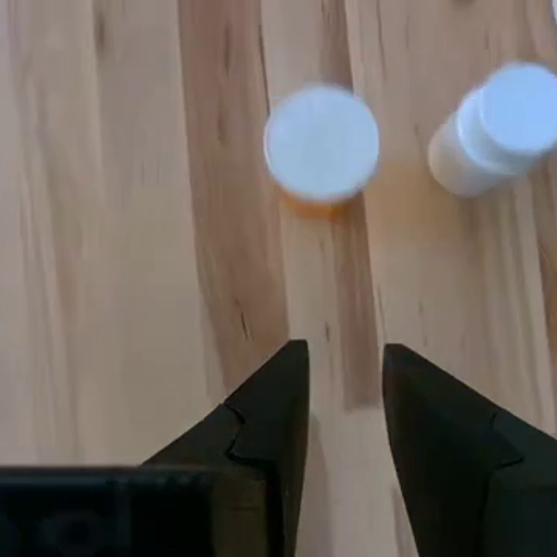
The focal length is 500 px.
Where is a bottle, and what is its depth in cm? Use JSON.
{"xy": [508, 126], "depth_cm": 19.0}
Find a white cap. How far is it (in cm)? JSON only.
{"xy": [322, 130], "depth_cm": 19.2}
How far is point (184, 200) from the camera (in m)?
0.255
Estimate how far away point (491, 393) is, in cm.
25.5
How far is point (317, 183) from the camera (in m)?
0.191
